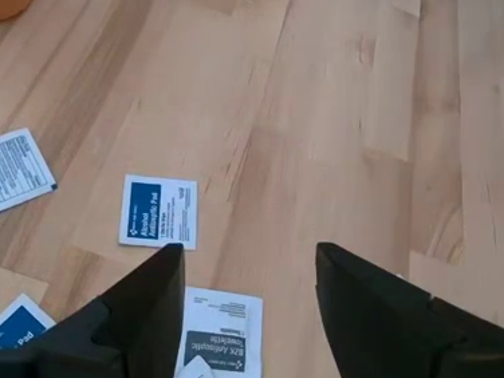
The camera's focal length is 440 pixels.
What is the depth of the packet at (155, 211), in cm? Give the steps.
True size ≈ 5.0 cm
Edge pixels: (122, 209), (197, 215)
Size in the image = √((197 − 122)² + (215 − 209)²) = 75 px
Depth = focal length × true size / size in the image = 440 × 5.0 / 75 = 29.3 cm
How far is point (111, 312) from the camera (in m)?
0.069
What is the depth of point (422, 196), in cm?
34.8
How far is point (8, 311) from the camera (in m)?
0.242
